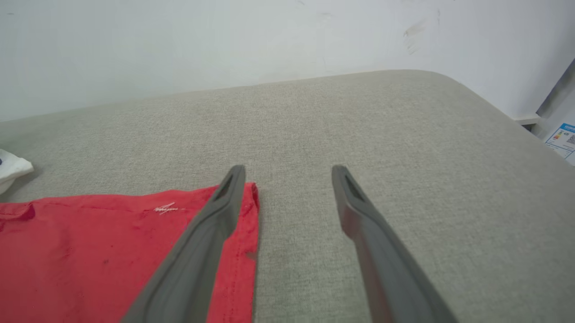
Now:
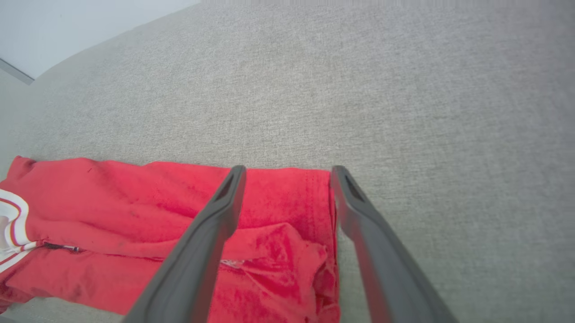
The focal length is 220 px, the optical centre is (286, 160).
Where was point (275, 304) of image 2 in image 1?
out of view
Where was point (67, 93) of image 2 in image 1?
out of view
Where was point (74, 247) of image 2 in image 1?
out of view
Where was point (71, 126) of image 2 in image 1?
out of view
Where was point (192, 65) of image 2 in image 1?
[104, 176]
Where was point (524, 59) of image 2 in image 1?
[438, 209]
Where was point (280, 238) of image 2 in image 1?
out of view
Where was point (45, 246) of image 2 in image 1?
out of view
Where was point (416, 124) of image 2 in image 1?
[344, 287]
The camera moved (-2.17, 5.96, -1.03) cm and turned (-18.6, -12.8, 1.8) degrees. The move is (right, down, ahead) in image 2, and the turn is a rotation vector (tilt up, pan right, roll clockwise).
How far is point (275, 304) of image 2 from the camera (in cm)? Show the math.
In image 1: out of view, so can't triangulate
Depth ≈ 13.4 cm
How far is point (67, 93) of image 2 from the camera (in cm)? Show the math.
In image 1: out of view, so can't triangulate
Depth ≈ 35.7 cm
